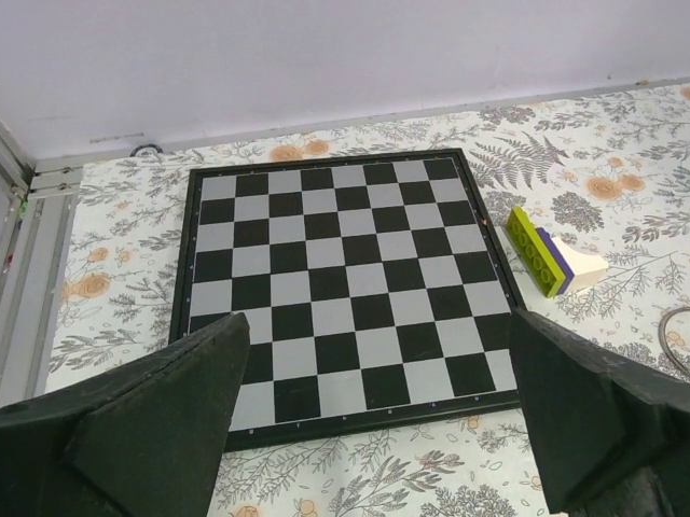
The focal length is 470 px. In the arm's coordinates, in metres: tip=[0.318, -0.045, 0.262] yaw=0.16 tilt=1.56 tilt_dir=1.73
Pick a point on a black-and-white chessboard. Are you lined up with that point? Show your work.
Black-and-white chessboard: pixel (339, 247)
Spot straight below the gripper: (371, 501)
Gap right in the picture ≈ -0.035 m
Gap up in the picture ≈ 0.222 m
Picture right, in the arm's axes = (cos(yaw), sin(yaw)) = (cos(0.16), sin(0.16)) = (0.987, 0.159)
Picture up, in the arm's axes = (-sin(yaw), cos(yaw)) = (-0.159, 0.987)
Move = gap right × picture right + gap up × picture up = -0.035 × (0.987, 0.159) + 0.222 × (-0.159, 0.987) = (-0.070, 0.214) m
Target = tip + move = (0.318, -0.045) + (-0.070, 0.214) = (0.248, 0.169) m
Distance to move = √((-0.070)² + 0.214²) = 0.225 m
Lined up (within 0.02 m)? 0.225 ≥ 0.02, so no
